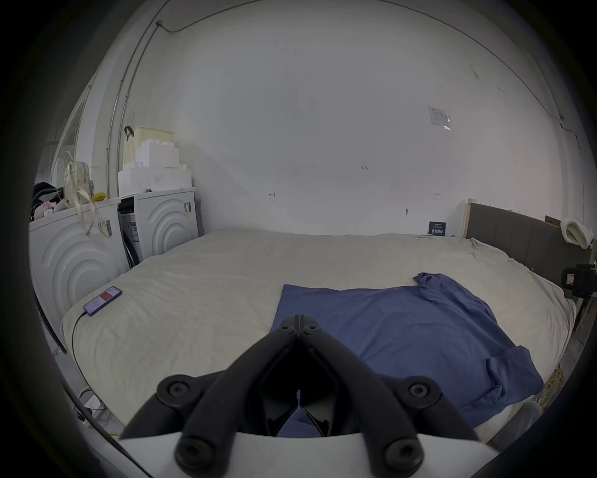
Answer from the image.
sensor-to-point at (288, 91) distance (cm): 99
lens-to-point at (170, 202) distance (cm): 91
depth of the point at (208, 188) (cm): 128
